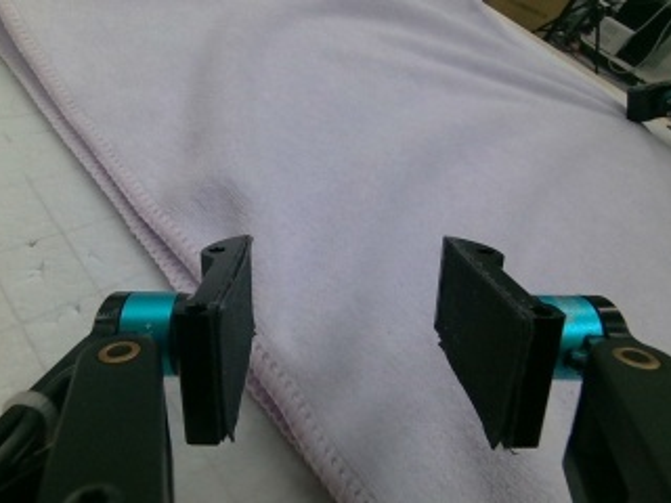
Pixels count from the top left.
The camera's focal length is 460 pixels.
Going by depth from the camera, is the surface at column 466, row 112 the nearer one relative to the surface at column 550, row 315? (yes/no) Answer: no
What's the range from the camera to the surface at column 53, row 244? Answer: I'd estimate 124 mm.
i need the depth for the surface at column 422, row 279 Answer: Close to 169 mm.
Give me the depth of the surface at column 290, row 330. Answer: It's 135 mm away.
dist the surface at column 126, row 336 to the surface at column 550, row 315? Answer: Looks like 66 mm.
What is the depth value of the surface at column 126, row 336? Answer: 70 mm.
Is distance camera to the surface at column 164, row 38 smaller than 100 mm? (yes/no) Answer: no
